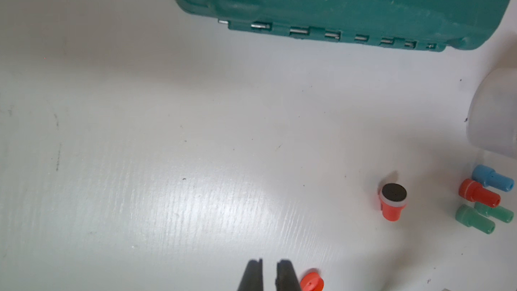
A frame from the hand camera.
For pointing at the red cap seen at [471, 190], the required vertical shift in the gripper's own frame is down.
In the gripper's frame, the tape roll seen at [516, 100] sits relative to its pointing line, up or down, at 0.5 cm up.
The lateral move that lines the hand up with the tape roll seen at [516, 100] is 26.4 cm to the right.
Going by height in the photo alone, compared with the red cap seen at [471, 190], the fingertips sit lower.
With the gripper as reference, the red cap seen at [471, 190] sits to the right.
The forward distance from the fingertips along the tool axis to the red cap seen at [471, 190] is 19.3 cm.
